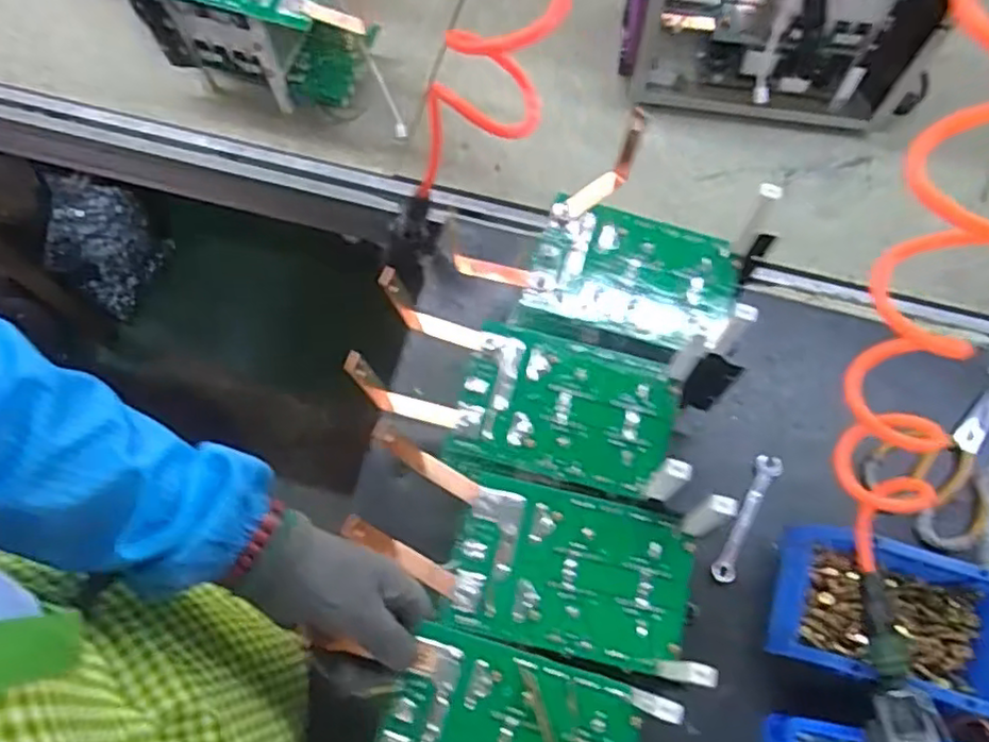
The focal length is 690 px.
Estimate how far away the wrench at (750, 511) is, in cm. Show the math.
Edge pixels: (773, 457), (720, 585)
Actual size across the view: about 12.9 cm
Size in pixels = sqrt((773 - 720)^2 + (585 - 457)^2) = 139 px
Distance from the camera = focal length * actual size / size in pixels = 690 * 12.9 / 139 = 64.0 cm
